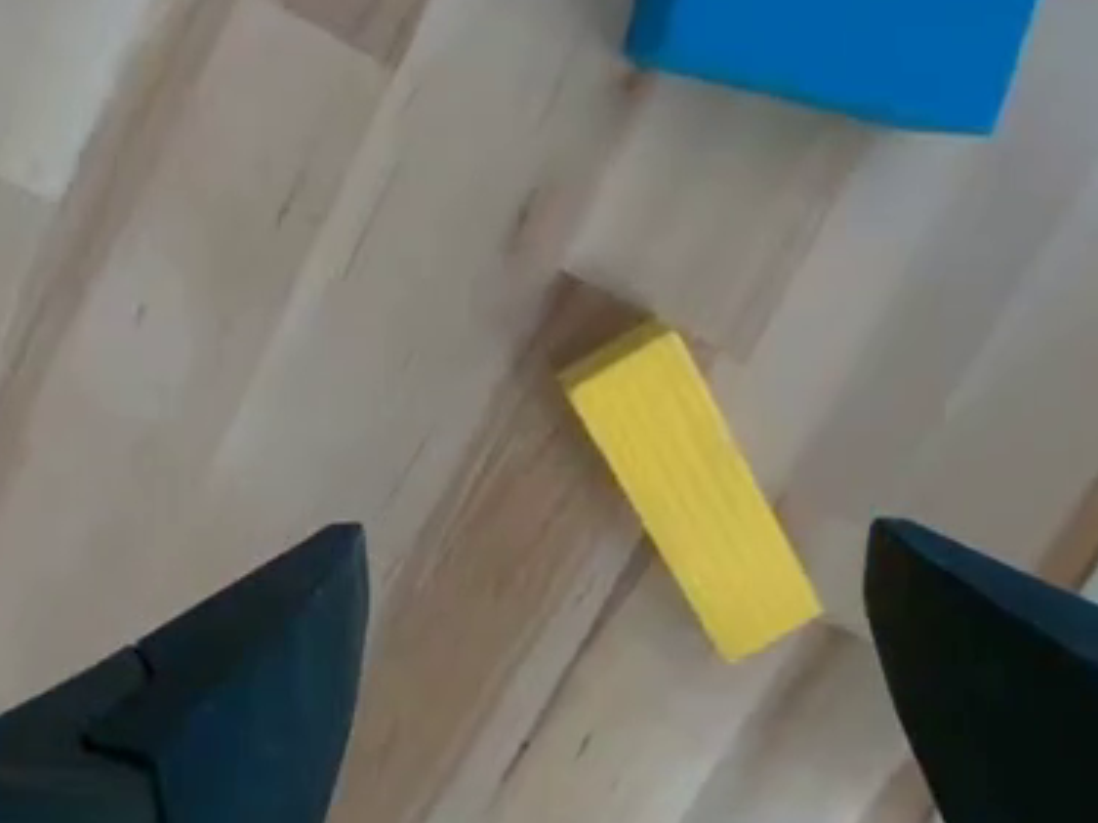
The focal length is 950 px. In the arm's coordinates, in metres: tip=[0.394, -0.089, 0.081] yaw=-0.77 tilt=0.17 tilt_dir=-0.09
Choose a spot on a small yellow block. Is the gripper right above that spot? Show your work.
Small yellow block: pixel (639, 385)
Spot straight below the gripper: (535, 385)
Error right in the image ≈ 0.018 m
Error up in the image ≈ 0.003 m
Image right, in the arm's axes = (cos(yaw), sin(yaw)) = (cos(-0.77), sin(-0.77)) = (0.718, -0.696)
Image up, in the arm's axes = (-sin(yaw), cos(yaw)) = (0.696, 0.718)
Move = error right × image right + error up × image up = 0.018 × (0.718, -0.696) + 0.003 × (0.696, 0.718) = (0.015, -0.010) m
Goal = tip + move = (0.394, -0.089) + (0.015, -0.010) = (0.409, -0.099) m
Distance to move = √(0.015² + (-0.010)²) = 0.018 m
Lined up (within 0.02 m)? 0.018 < 0.02, so yes
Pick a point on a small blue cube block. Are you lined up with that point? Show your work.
Small blue cube block: pixel (827, 1)
Spot straight below the gripper: (535, 385)
Error right in the image ≈ 0.042 m
Error up in the image ≈ 0.069 m
Image right, in the arm's axes = (cos(yaw), sin(yaw)) = (cos(-0.77), sin(-0.77)) = (0.718, -0.696)
Image up, in the arm's axes = (-sin(yaw), cos(yaw)) = (0.696, 0.718)
Move = error right × image right + error up × image up = 0.042 × (0.718, -0.696) + 0.069 × (0.696, 0.718) = (0.078, 0.020) m
Goal = tip + move = (0.394, -0.089) + (0.078, 0.020) = (0.472, -0.069) m
Distance to move = √(0.078² + 0.020²) = 0.081 m
Lined up (within 0.02 m)? 0.081 ≥ 0.02, so no
